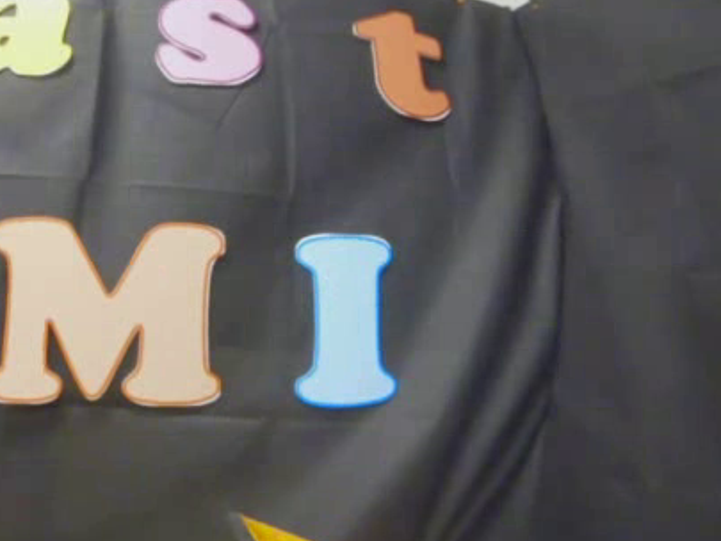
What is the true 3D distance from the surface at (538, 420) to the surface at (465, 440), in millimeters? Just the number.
154
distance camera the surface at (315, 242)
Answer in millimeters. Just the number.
877
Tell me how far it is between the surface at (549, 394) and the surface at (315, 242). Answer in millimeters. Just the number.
512
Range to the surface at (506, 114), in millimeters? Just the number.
1059
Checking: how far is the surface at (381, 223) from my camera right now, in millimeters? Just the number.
931
